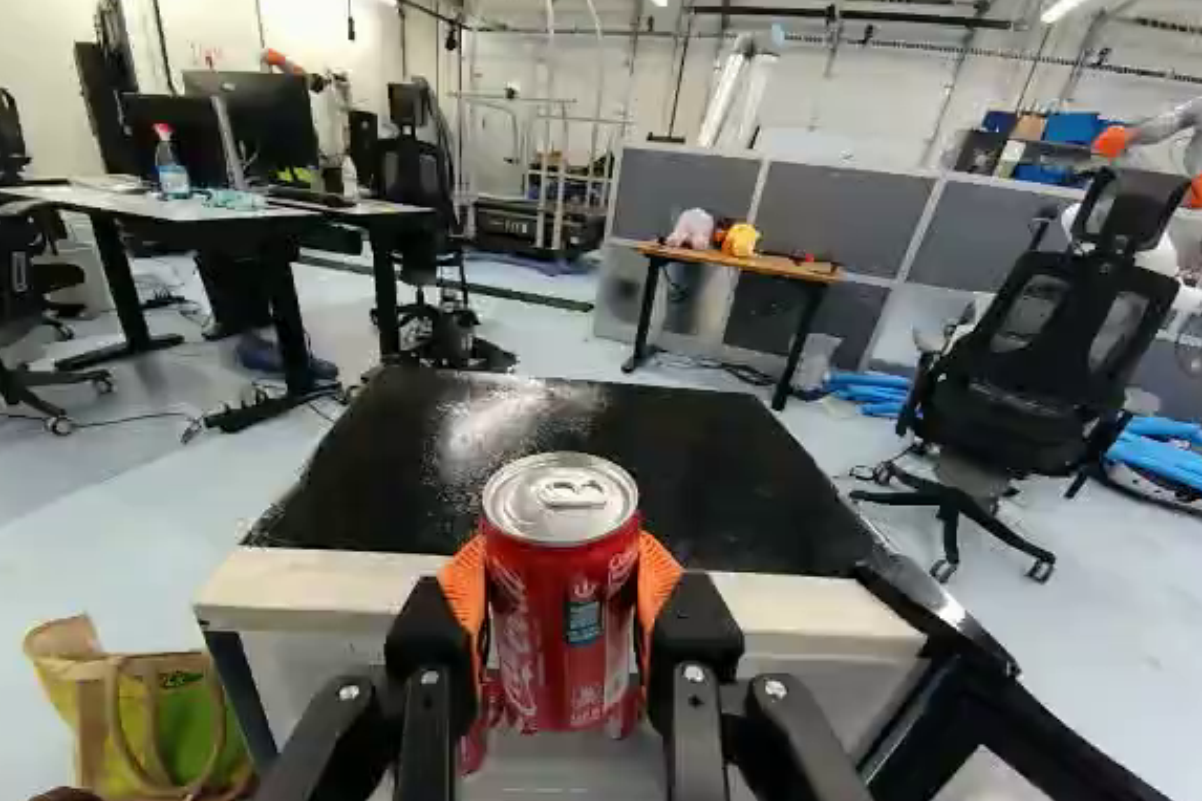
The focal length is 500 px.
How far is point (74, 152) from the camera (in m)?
4.72
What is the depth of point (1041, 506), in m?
2.13
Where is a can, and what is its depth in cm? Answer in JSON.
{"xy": [563, 508], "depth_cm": 17.1}
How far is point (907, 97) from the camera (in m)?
5.86
